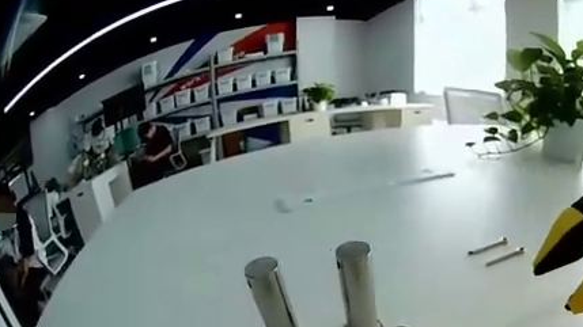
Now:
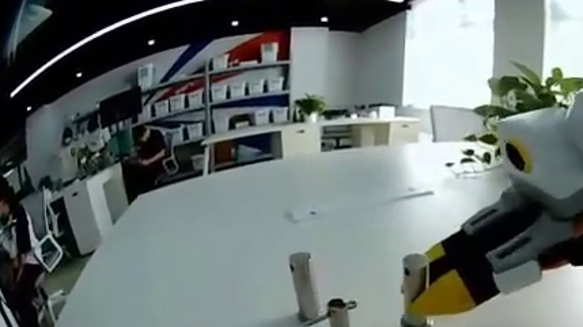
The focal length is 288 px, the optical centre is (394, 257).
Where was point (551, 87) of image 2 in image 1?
[577, 61]
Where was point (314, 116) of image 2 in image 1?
[323, 104]
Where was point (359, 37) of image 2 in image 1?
[366, 25]
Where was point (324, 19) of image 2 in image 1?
[330, 8]
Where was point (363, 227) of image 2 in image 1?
[371, 215]
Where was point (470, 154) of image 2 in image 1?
[494, 132]
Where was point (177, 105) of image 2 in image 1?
[182, 100]
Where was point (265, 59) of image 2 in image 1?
[271, 50]
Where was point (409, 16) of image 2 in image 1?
[417, 2]
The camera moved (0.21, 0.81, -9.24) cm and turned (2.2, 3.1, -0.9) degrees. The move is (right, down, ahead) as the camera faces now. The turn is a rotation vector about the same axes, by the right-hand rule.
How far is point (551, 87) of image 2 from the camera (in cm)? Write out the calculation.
In image 1: (577, 61)
Lens distortion: too large to triangulate
Depth: about 65.1 cm
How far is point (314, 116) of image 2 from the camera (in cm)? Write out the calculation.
In image 1: (323, 104)
Lens distortion: too large to triangulate
Depth: about 288.2 cm
